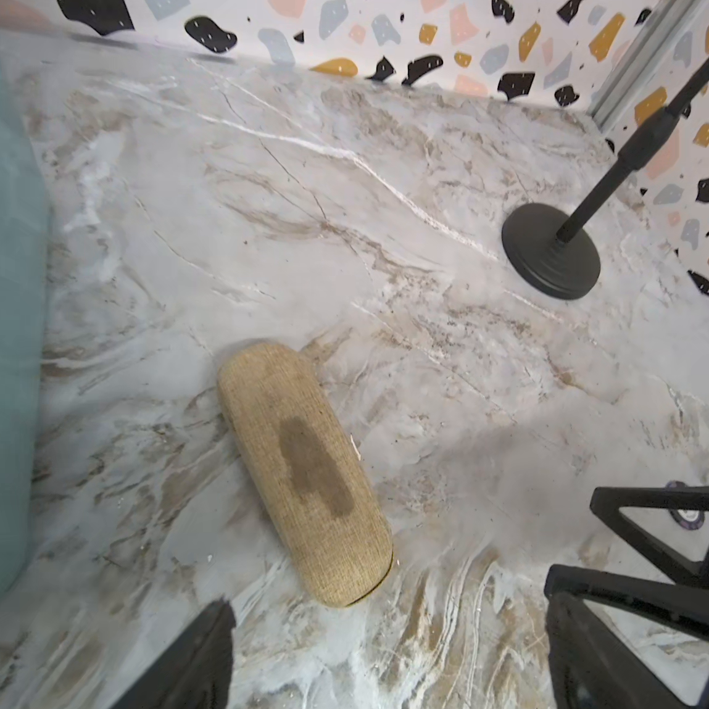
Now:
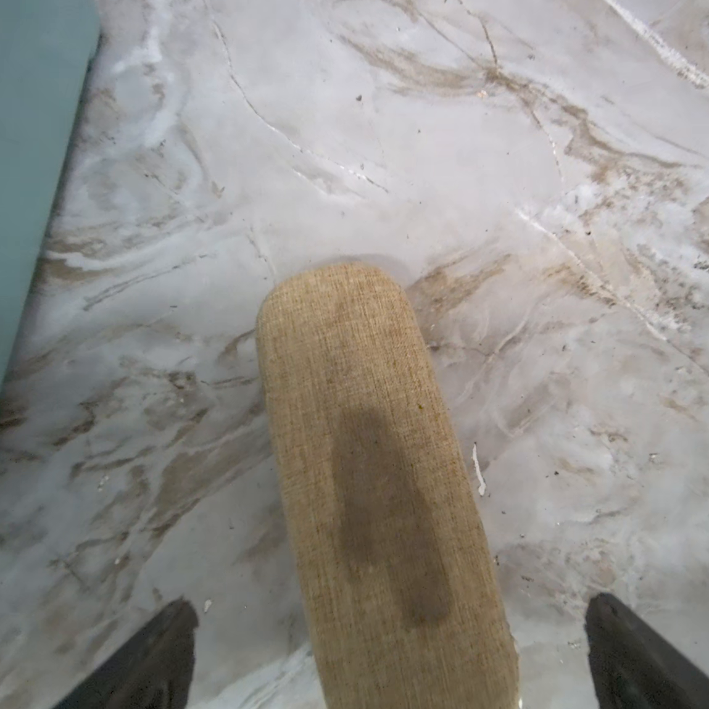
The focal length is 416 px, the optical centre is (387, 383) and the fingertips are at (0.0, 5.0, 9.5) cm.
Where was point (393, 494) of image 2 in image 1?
[315, 457]
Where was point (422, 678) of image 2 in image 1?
[346, 540]
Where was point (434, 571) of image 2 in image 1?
[342, 490]
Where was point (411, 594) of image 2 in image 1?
[333, 502]
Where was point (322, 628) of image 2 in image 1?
[290, 532]
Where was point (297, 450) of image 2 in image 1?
[259, 445]
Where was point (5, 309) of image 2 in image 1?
[22, 403]
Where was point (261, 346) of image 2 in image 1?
[222, 396]
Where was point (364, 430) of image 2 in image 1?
[294, 428]
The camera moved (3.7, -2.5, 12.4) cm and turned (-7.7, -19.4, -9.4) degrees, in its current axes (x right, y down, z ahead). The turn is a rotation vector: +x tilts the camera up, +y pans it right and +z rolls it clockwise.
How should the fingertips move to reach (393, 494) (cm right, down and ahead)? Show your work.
In image 1: (315, 457)
Lens distortion: small
Without the rotation = (315, 457) rotated by (7.7, 19.4, 9.4) degrees = (450, 399)
Disparity in y = 399 - 494 = -95 px
Pixels from centre = 399 - 383 = 16 px
Depth = (focal length × move down - pixels from centre × move ahead) / disparity = (416 × (-2.5) - 16 × 12.4) / (-95) = (-1040 - 198.4) / (-95) = -1238.4 / (-95) = 13.0 cm
Right of the camera ≈ 0.2 cm
Down from the camera ≈ 3.3 cm
From the fingertips = (right, down, depth) - fingertips = (0.2, 3.3, 13.0) - (0.0, 5.0, 9.5) = (0.2, -1.7, 3.5) cm
Between the fingers? no
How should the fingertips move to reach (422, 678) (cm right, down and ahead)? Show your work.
In image 1: (346, 540)
Lens distortion: small
Without the rotation = (346, 540) rotated by (7.7, 19.4, 9.4) degrees = (467, 483)
Disparity in y = 483 - 678 = -195 px
Pixels from centre = 483 - 383 = 100 px
Depth = (focal length × move down - pixels from centre × move ahead) / disparity = (416 × (-2.5) - 100 × 12.4) / (-195) = (-1040 - 1240) / (-195) = -2280 / (-195) = 11.7 cm
Right of the camera ≈ 1.0 cm
Down from the camera ≈ 7.7 cm
From the fingertips = (right, down, depth) - fingertips = (1.0, 7.7, 11.7) - (0.0, 5.0, 9.5) = (1.0, 2.7, 2.2) cm
Between the fingers? no
